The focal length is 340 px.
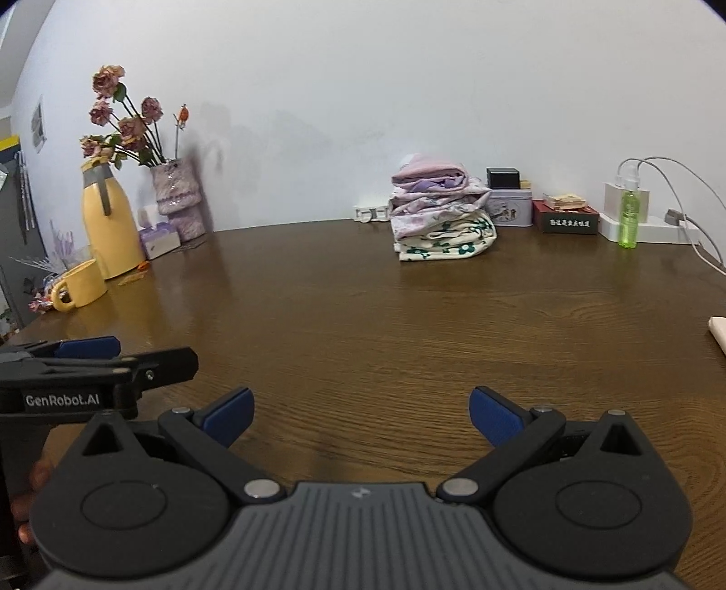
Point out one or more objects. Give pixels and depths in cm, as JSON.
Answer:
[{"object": "green spray bottle", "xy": [629, 218], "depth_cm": 38.9}, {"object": "yellow mug", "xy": [79, 286], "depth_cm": 54.2}, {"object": "yellow jug", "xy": [111, 222], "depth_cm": 66.1}, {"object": "brown wooden table", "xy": [386, 318], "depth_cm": 33.2}]

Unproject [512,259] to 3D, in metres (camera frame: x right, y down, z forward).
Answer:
(0.199, -0.049, 0.419)

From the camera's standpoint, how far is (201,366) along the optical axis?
0.982 ft

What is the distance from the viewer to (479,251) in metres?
0.436

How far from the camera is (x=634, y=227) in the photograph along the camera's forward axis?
0.386 m

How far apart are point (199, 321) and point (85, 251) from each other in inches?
23.57

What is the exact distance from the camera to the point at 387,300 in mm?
368

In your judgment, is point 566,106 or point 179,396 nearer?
point 179,396

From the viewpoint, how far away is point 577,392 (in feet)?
0.643

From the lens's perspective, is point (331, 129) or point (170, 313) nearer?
point (170, 313)

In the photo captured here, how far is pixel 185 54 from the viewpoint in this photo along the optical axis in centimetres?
71.6

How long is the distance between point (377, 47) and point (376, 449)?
0.695 m

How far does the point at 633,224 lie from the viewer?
1.269 ft

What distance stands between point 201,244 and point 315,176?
349mm

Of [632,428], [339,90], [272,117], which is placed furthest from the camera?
[272,117]

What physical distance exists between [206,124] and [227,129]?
87 mm

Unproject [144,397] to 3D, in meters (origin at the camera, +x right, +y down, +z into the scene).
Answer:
(-0.206, 0.094, 0.261)

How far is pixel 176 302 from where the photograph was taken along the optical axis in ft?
1.538
